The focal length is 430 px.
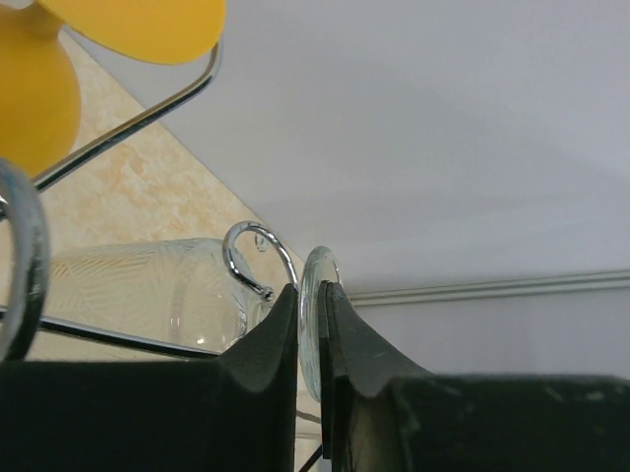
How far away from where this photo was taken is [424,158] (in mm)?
630

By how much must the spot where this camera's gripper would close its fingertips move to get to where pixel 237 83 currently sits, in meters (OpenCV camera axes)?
(-0.097, -0.211, 0.382)

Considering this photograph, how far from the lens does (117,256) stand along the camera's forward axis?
1.658ft

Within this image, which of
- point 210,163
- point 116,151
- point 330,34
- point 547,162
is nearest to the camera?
point 330,34

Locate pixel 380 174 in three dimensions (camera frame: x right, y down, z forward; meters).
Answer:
(0.103, -0.097, 0.670)

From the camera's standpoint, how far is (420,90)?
51.9cm

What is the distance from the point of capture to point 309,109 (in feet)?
1.846

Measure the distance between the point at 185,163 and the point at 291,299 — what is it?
0.561 meters

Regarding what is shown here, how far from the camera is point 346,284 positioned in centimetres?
106.1

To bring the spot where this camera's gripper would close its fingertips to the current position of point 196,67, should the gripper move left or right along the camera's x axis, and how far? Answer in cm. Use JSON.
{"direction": "left", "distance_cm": 14.5}

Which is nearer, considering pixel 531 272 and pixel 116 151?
pixel 116 151

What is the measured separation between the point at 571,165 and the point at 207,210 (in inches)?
21.60

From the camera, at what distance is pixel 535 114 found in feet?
1.755

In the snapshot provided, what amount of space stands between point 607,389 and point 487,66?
522mm

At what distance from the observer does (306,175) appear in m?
0.688

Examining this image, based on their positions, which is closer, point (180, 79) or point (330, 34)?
point (330, 34)

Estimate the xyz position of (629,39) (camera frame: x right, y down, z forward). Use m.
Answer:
(0.326, -0.204, 0.436)

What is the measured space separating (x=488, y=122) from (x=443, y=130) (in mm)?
58

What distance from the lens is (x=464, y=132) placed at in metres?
0.574

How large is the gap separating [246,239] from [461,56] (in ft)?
1.492

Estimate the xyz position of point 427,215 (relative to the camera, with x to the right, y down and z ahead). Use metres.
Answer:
(0.201, -0.036, 0.762)

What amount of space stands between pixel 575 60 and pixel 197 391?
558 mm

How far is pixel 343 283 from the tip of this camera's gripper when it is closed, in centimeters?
92.1

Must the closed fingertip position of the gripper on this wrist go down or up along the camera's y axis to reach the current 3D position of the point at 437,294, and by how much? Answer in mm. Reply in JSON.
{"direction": "down", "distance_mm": 121}

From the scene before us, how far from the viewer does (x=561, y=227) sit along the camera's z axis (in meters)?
0.758

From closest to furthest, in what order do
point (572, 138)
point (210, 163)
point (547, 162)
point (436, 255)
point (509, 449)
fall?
point (509, 449)
point (572, 138)
point (547, 162)
point (210, 163)
point (436, 255)

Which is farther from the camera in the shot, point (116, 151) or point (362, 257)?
point (362, 257)
